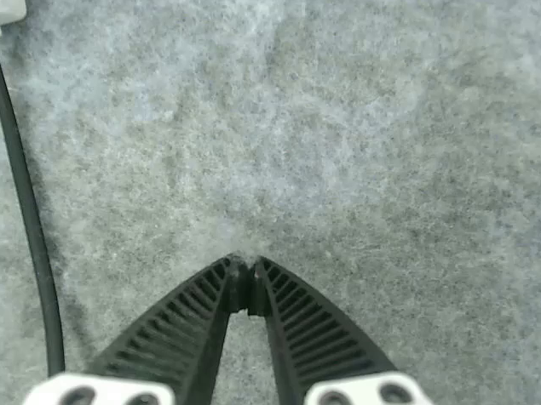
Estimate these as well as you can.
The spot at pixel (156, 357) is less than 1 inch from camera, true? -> no
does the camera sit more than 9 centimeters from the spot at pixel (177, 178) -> yes
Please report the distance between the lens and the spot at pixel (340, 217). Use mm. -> 135 millimeters.
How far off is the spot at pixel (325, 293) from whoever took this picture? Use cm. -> Close to 13.3 centimeters.
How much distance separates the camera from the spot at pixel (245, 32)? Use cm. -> It's roughly 14.2 centimeters from the lens.
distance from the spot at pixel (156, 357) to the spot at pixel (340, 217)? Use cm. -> About 7.6 centimeters.
